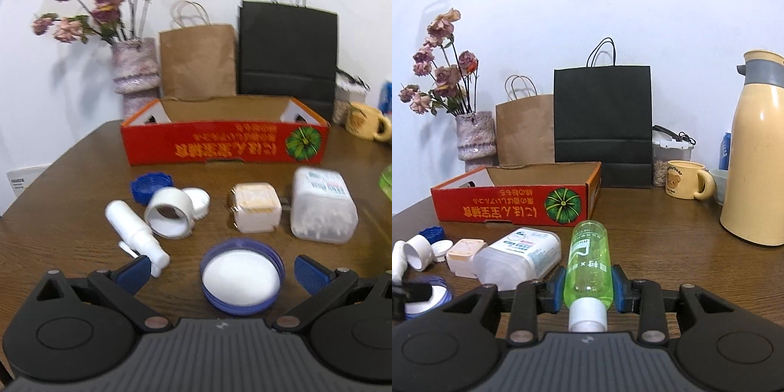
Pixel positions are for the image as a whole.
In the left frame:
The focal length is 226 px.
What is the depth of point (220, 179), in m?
0.313
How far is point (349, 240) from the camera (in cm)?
21.2
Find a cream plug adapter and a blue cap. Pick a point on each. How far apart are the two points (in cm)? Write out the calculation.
Cream plug adapter: pixel (256, 206), depth ≈ 21.0 cm
Blue cap: pixel (150, 187), depth ≈ 27.3 cm
Difference across the image ≈ 12.4 cm
Depth difference = 27.3 − 21.0 = 6.3 cm
Distance = √(difference across the image² + depth difference²) = √(12.4² + 6.3²) = 13.9 cm
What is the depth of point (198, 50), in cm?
49.5
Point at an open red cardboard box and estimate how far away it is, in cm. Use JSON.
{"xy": [224, 145], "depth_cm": 33.3}
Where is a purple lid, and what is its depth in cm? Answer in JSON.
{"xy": [242, 279], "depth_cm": 17.4}
